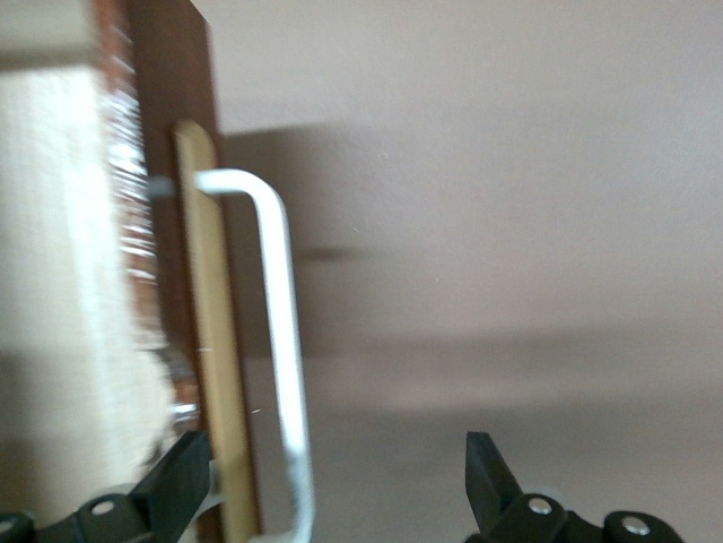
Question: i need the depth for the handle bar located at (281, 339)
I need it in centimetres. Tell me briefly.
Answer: Looks like 18.2 centimeters.

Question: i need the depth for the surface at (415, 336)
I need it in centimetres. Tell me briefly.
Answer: Looks like 32.5 centimeters.

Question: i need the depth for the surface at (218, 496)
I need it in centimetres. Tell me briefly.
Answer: Looks like 16.3 centimeters.

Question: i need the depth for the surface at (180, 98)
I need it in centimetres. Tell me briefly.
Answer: Looks like 17.4 centimeters.

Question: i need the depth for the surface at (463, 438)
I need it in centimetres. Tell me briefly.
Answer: Looks like 32.7 centimeters.

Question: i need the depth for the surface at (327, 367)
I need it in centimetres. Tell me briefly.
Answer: Looks like 33.3 centimeters.

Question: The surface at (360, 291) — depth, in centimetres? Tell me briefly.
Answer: Estimated at 32.6 centimeters.

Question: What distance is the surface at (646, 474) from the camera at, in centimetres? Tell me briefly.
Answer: Looks like 31.6 centimeters.

